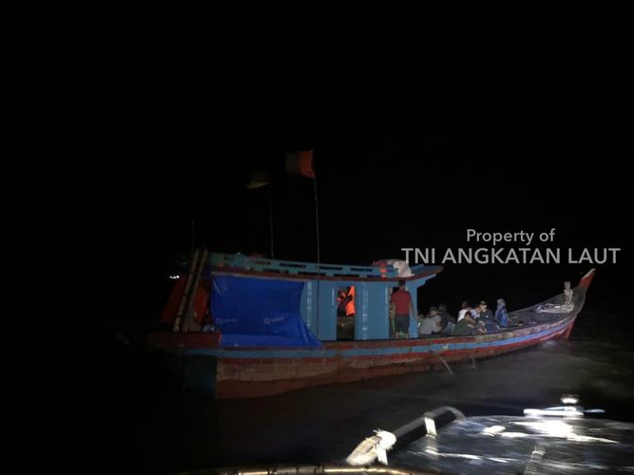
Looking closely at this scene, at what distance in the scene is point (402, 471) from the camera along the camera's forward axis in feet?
8.55

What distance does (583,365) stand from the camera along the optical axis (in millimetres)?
14906

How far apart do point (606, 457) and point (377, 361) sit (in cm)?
873

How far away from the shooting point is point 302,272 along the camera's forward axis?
11448mm

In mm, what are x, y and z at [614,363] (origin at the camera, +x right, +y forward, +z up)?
(7766, 15411, -3295)

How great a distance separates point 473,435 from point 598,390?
969 cm

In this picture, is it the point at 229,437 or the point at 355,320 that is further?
the point at 355,320

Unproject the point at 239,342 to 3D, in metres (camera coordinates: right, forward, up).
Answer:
(-1.32, 10.07, -1.78)

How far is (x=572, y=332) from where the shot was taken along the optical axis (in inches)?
886

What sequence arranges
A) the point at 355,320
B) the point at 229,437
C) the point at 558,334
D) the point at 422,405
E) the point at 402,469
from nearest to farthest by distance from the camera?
the point at 402,469, the point at 229,437, the point at 422,405, the point at 355,320, the point at 558,334

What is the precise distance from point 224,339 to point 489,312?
26.0 ft

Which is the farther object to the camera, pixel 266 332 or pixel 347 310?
pixel 347 310

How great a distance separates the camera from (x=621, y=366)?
15.0 meters

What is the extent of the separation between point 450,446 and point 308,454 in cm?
431

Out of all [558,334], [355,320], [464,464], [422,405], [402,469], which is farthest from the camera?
[558,334]

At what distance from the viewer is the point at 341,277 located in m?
12.0

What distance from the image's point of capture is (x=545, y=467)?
3.04m

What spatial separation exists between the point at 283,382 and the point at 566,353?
9.66 meters

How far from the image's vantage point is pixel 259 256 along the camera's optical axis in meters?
12.1

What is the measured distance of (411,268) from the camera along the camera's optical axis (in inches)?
533

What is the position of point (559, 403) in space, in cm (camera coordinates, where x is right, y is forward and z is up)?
(442, 1078, -303)

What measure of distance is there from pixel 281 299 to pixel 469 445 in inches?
300

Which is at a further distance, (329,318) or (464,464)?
(329,318)
